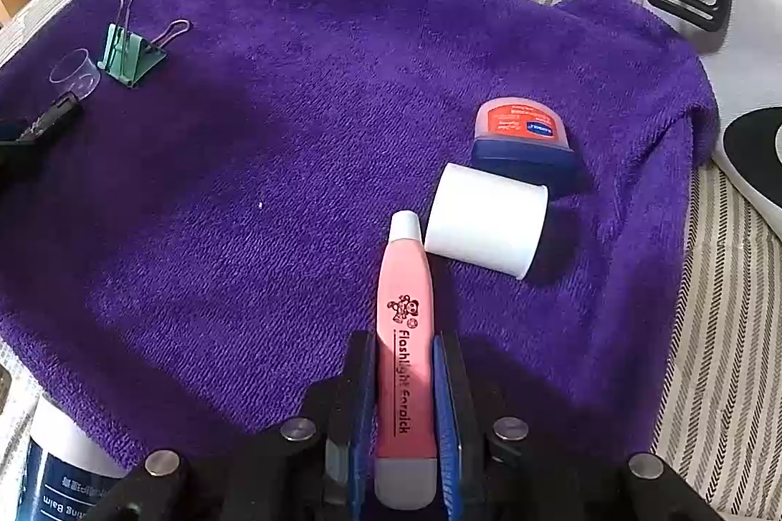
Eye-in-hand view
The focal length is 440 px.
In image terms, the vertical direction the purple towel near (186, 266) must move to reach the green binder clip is up.
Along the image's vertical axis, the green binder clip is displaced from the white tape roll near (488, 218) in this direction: up.
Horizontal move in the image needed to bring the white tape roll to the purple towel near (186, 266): left.
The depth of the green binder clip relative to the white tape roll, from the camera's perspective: farther.
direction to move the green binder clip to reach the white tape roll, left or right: right
